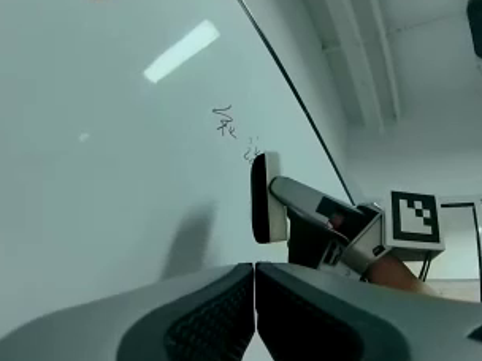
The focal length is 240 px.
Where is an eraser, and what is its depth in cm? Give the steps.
Position in the image: (263, 197)
Opposite edges: (263, 154), (271, 242)
Size in the image = sqrt((271 - 263)^2 + (242 - 154)^2) = 88 px
Real size ≈ 10.6 cm
Depth = focal length * real size / size in the image = 240 * 10.6 / 88 = 28.9 cm
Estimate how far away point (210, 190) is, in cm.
33.9
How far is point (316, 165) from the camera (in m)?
0.665
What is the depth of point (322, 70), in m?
2.166
